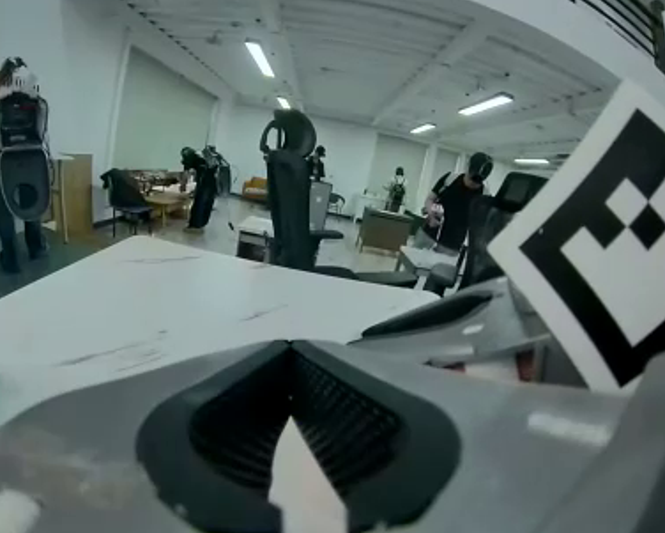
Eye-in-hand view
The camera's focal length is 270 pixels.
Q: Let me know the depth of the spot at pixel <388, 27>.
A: 2.018 metres
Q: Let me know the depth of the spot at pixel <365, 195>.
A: 4.936 metres
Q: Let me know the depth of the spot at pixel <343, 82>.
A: 3.892 metres
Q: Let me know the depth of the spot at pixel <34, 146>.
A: 0.855 metres
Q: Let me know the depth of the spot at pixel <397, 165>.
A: 4.747 metres
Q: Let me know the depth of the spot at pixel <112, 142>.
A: 2.397 metres
